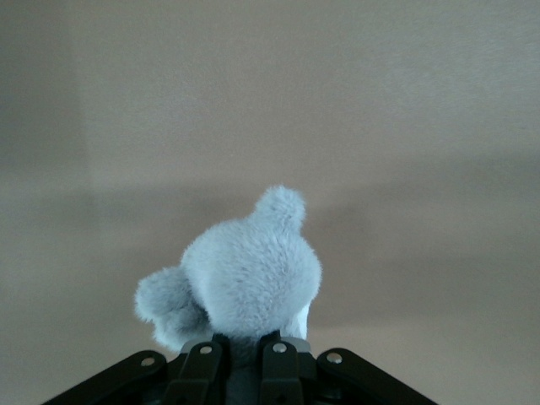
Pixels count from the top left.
Prompt: Which object, pixel (132, 236) or the grey plush toy near (245, 273), has more distance to the camera?
Response: pixel (132, 236)

Prompt: Say the depth of pixel (13, 272).
Response: 0.284 m

Prompt: Can you tell me which is farther away, pixel (170, 315) or pixel (115, 242)?
Response: pixel (115, 242)

